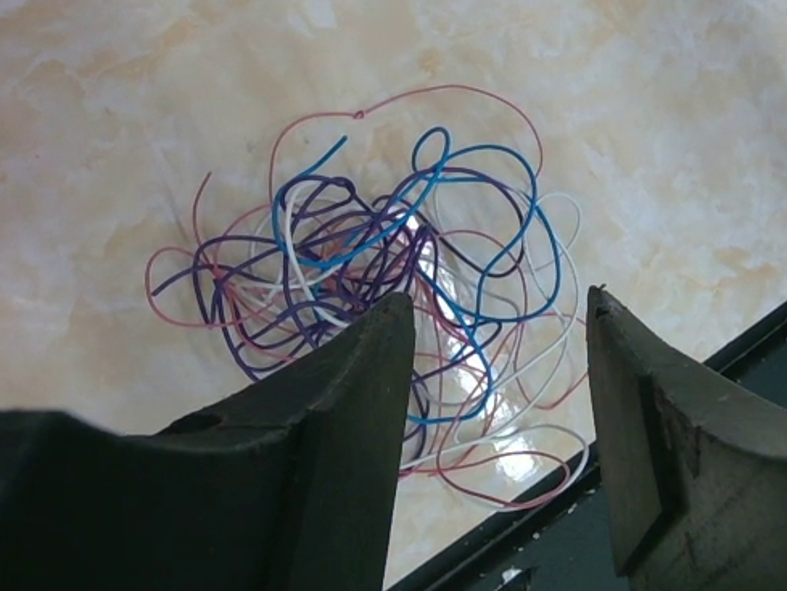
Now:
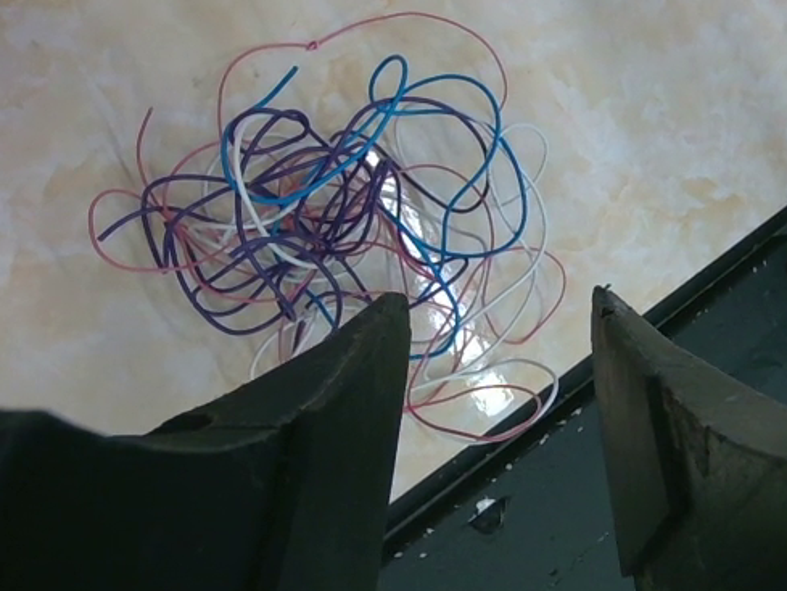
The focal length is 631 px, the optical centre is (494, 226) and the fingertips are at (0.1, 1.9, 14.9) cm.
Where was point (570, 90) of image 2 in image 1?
[604, 160]
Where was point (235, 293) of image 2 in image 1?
[276, 350]
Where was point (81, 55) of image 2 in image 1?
[148, 121]
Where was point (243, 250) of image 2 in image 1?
[287, 308]
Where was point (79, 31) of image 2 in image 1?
[148, 99]
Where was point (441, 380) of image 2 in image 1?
[471, 444]
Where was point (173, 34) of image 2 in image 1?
[231, 103]
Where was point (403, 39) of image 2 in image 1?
[444, 109]
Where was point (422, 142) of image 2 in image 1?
[460, 208]
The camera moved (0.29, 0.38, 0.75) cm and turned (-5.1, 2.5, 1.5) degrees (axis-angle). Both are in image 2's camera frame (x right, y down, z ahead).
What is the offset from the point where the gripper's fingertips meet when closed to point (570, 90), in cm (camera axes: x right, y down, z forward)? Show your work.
Match in image 1: (604, 160)
Lens distortion: small, but the point shifts too little to triangulate reliably
Depth ≈ 33.8 cm
Right of the camera = (x - centre x) · depth / focal length = (570 - 494) · 33.8 / 631 = 4.1 cm
Down from the camera = (y - centre y) · depth / focal length = (90 - 226) · 33.8 / 631 = -7.3 cm
Offset = (right, down, depth) - fingertips = (4.1, -7.3, 33.8) - (0.1, 1.9, 14.9) = (4.0, -9.2, 18.9) cm
Between the fingers? no
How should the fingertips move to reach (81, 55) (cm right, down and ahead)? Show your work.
Match in image 1: (148, 121)
Lens distortion: small
Corrected for the turn = (148, 121) rotated by (5.1, -2.5, -1.5) degrees = (101, 69)
Parallax in x = 101 - 81 = 20 px
Pixels from centre = 101 - 494 = -393 px
Depth = (focal length · move right - pixels from centre · move ahead) / parallax = (631 · 0.29 - (-393) · 0.75) / 20 = (182.99 - (-294.75)) / 20 = 477.74 / 20 = 23.9 cm
Right of the camera ≈ -15.9 cm
Down from the camera ≈ -6.6 cm
Offset = (right, down, depth) - fingertips = (-15.9, -6.6, 23.9) - (0.1, 1.9, 14.9) = (-16.0, -8.5, 9.0) cm
Between the fingers? no
